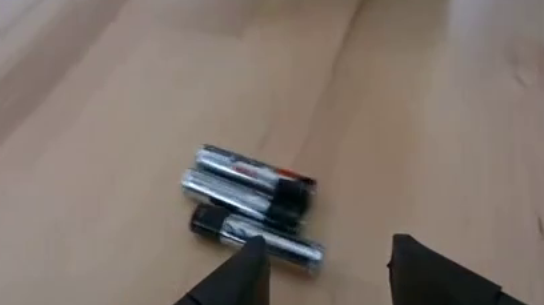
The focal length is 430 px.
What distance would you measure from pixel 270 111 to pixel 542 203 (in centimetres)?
10.6

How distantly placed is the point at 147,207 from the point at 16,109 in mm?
80

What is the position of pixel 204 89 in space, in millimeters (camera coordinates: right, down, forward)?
(-29, -26, 187)

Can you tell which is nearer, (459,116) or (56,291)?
(56,291)

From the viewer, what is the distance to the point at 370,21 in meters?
0.217

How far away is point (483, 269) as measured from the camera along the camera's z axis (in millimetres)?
131

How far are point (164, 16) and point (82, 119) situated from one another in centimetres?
7.5

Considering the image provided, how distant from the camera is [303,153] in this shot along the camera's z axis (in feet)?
0.535

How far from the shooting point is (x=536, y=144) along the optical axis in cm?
16.4

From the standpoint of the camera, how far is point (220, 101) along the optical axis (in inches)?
7.17

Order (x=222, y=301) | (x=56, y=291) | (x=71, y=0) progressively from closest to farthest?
(x=222, y=301), (x=56, y=291), (x=71, y=0)

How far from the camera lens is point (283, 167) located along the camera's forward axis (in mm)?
159

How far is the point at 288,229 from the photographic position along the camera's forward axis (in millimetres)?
135

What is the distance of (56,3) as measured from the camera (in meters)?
0.234

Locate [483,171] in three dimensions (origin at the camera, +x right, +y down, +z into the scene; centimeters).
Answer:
(7.7, 0.7, 15.6)

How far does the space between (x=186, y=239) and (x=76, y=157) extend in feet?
0.189

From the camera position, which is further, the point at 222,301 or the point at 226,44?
the point at 226,44

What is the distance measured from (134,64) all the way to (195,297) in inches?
5.95

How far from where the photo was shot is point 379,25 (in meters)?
0.215

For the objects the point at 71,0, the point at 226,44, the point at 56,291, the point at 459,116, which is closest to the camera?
the point at 56,291

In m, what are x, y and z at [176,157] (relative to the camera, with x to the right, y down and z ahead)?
(-0.036, 0.002, 0.163)

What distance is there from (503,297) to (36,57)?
0.693 feet

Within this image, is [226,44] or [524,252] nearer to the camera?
[524,252]
